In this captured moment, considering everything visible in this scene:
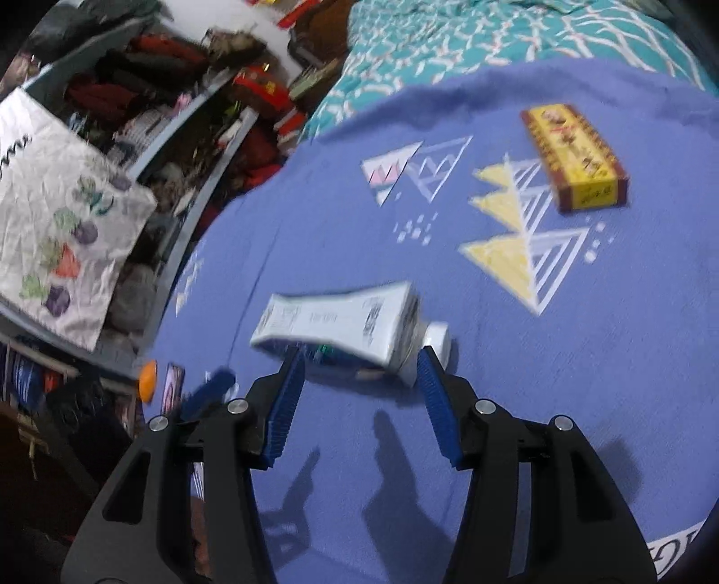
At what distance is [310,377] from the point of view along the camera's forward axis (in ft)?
0.700

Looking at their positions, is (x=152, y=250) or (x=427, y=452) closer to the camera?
(x=427, y=452)

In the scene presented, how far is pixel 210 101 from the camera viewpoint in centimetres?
127.8

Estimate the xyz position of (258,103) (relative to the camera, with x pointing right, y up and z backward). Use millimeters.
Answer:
(-675, 1230, -1454)

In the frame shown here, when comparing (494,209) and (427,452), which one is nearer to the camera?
(427,452)

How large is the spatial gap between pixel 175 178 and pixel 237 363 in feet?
4.400

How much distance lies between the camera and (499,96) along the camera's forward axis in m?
0.224

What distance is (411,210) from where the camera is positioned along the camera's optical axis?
0.782 ft

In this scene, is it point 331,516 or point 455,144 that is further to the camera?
point 455,144

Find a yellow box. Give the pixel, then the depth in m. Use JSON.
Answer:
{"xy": [575, 157], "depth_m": 0.135}

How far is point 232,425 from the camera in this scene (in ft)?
0.210

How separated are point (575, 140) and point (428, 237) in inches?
5.96

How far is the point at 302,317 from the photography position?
6.87 inches

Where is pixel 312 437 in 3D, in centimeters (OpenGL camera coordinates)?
(-3.5, -11.2, -18.5)

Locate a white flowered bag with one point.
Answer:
(58, 216)

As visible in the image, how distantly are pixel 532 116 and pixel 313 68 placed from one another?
1.939 metres

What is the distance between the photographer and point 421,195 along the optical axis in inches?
9.48

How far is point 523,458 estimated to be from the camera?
6.0cm

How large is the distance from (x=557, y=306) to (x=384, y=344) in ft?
0.341
